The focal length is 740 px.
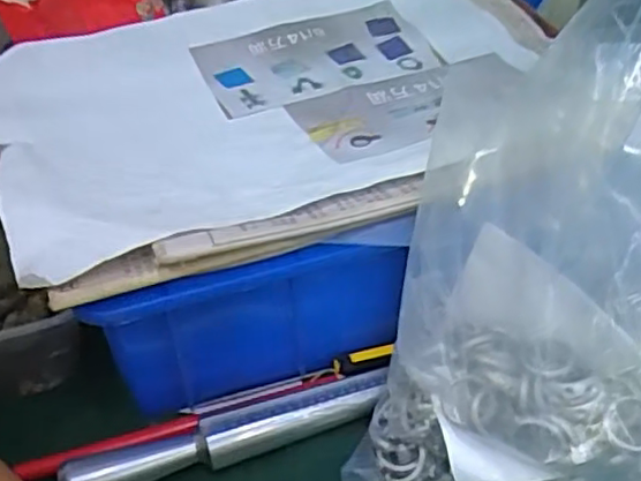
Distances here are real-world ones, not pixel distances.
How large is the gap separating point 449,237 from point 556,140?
2.34 inches

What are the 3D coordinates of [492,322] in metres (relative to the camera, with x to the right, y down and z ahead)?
(0.070, 0.033, 0.300)

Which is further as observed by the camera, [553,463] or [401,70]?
[401,70]

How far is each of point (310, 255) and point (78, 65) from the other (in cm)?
20.8

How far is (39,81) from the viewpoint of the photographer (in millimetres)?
413

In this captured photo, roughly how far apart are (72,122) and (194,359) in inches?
5.52

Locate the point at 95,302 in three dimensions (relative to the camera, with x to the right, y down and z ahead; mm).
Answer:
(-87, 24, 287)

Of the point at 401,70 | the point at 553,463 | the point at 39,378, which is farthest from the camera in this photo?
the point at 401,70

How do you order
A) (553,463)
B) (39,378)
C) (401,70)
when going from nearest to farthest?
1. (553,463)
2. (39,378)
3. (401,70)

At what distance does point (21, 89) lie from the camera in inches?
15.99

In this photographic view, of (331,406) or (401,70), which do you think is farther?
(401,70)

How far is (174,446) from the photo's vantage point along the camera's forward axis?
32.1 cm

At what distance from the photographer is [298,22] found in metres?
0.446

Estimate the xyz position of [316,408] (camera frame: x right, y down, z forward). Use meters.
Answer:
(-0.002, 0.076, 0.333)

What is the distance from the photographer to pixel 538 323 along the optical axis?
0.942 ft

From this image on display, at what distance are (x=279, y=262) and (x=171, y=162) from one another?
8.0 centimetres

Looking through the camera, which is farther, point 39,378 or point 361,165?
point 39,378

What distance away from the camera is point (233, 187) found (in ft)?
1.060

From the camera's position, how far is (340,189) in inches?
12.10

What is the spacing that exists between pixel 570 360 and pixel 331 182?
11.9 cm

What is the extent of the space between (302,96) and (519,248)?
171mm

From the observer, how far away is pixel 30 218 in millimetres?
310

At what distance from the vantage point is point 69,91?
0.411 meters
